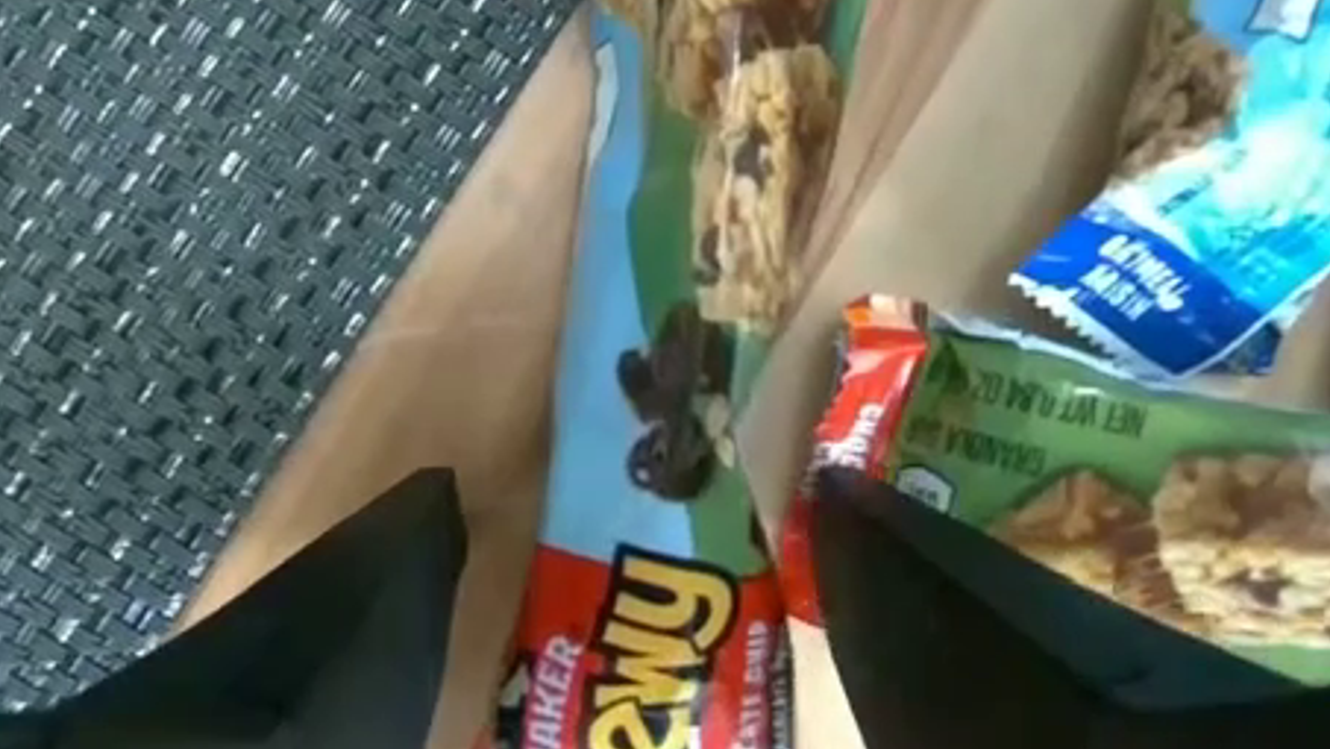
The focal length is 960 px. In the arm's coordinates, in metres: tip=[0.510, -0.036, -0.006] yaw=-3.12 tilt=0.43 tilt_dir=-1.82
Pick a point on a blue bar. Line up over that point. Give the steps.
Blue bar: pixel (1231, 192)
Spot straight below the gripper: (628, 502)
Offset right in the image ≈ 0.067 m
Offset up in the image ≈ 0.035 m
Image right, in the arm's axes = (cos(yaw), sin(yaw)) = (cos(-3.12), sin(-3.12)) = (-1.000, -0.022)
Image up, in the arm's axes = (-sin(yaw), cos(yaw)) = (0.022, -1.000)
Move = offset right * image right + offset up * image up = 0.067 * (-1.000, -0.022) + 0.035 * (0.022, -1.000) = (-0.066, -0.036) m
New position = tip + move = (0.510, -0.036) + (-0.066, -0.036) = (0.444, -0.072) m
Length of the move = sqrt((-0.066)^2 + (-0.036)^2) = 0.075 m
Lined up before the move (within 0.02 m)? 0.075 >= 0.02, so no
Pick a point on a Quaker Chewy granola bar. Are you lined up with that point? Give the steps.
Quaker Chewy granola bar: pixel (670, 368)
Spot straight below the gripper: (628, 502)
Offset right in the image ≈ 0.000 m
Offset up in the image ≈ 0.015 m
Image right, in the arm's axes = (cos(yaw), sin(yaw)) = (cos(-3.12), sin(-3.12)) = (-1.000, -0.022)
Image up, in the arm's axes = (-sin(yaw), cos(yaw)) = (0.022, -1.000)
Move = offset right * image right + offset up * image up = 0.000 * (-1.000, -0.022) + 0.015 * (0.022, -1.000) = (0.000, -0.015) m
New position = tip + move = (0.510, -0.036) + (0.000, -0.015) = (0.510, -0.051) m
Length of the move = sqrt(0.000^2 + (-0.015)^2) = 0.015 m
Lined up (within 0.02 m)? 0.015 < 0.02, so yes
